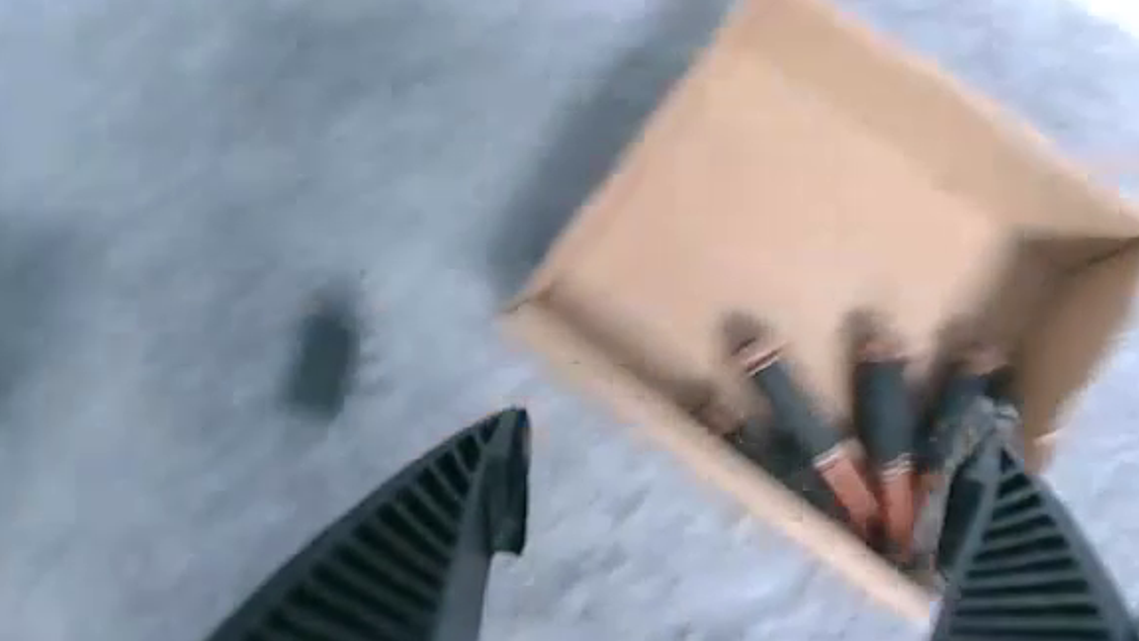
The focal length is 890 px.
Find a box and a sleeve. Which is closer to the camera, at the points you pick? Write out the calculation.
Box: at (819, 190), depth ≈ 32.6 cm
Sleeve: at (321, 355), depth ≈ 29.4 cm
Comparison: 29.4 < 32.6
Answer: sleeve
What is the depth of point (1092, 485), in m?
0.308
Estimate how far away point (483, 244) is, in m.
0.313
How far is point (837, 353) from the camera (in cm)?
31.1
